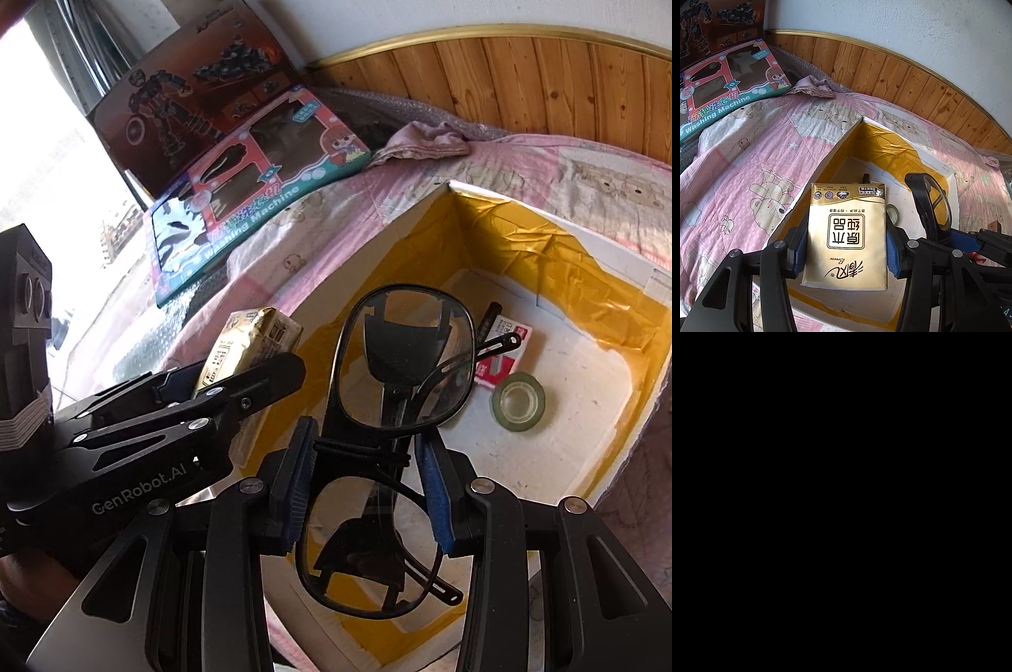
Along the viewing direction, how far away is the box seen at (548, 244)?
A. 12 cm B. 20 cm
B. 20 cm

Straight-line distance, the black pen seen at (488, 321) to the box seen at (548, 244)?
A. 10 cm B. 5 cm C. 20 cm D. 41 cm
A. 10 cm

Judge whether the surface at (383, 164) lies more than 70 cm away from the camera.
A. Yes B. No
B. No

